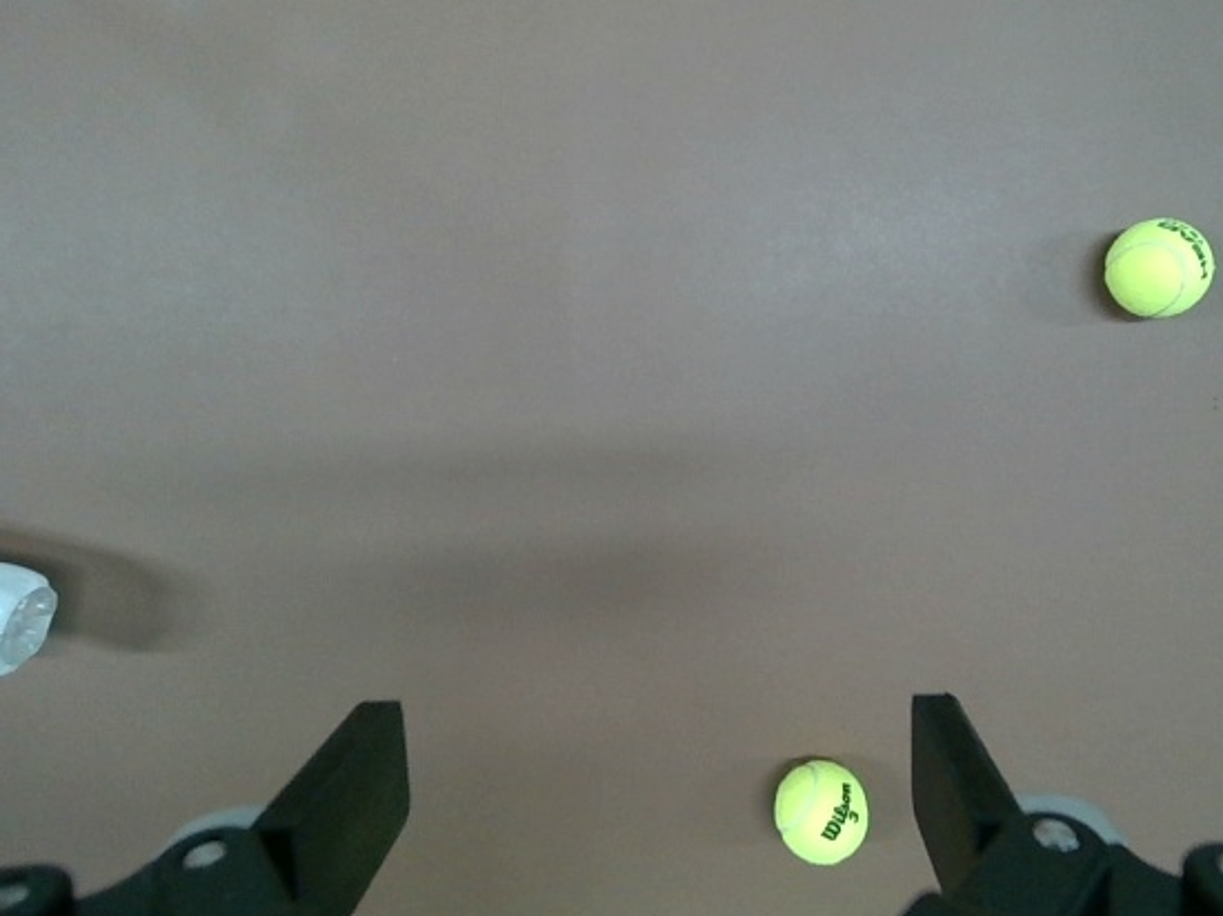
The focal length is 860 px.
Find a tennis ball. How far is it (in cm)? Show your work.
Pixel: (1159, 261)
Opposite edges: (1160, 218), (1160, 316)
Size in pixels = 316 - 218 = 98 px
Physical size ~ 6.5 cm
Distance from the camera = focal length * physical size / size in pixels = 860 * 6.5 / 98 = 57.0 cm
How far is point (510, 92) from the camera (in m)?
0.617
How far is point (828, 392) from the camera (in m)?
0.632
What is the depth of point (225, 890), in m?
0.097
